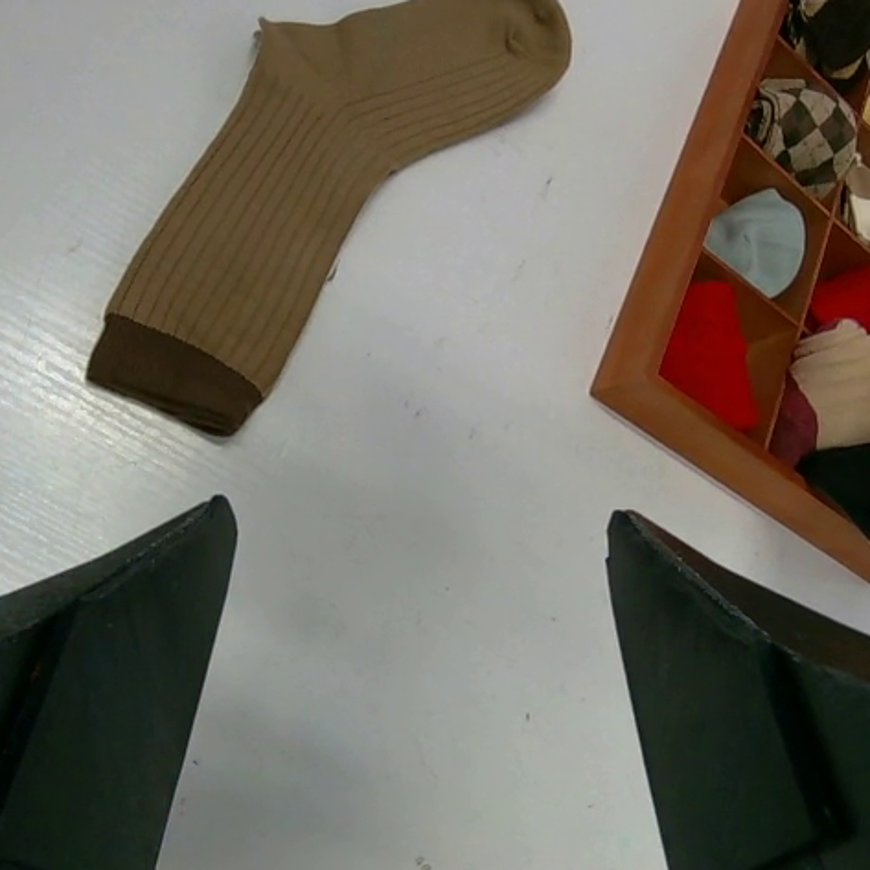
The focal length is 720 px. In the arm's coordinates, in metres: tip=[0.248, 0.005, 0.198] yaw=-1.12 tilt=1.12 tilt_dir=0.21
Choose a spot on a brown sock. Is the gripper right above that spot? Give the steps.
Brown sock: pixel (350, 100)
Going straight down, the gripper lands at: (242, 542)
Offset right in the picture ~ 0.037 m
Offset up in the picture ~ 0.220 m
Picture right, in the arm's axes = (cos(yaw), sin(yaw)) = (cos(-1.12), sin(-1.12)) = (0.436, -0.900)
Picture up, in the arm's axes = (-sin(yaw), cos(yaw)) = (0.900, 0.436)
Move = offset right * picture right + offset up * picture up = 0.037 * (0.436, -0.900) + 0.220 * (0.900, 0.436) = (0.214, 0.063) m
New position = tip + move = (0.248, 0.005) + (0.214, 0.063) = (0.462, 0.068) m
Length of the move = sqrt(0.214**2 + 0.063**2) = 0.223 m
Lined up (within 0.02 m)? 0.223 >= 0.02, so no
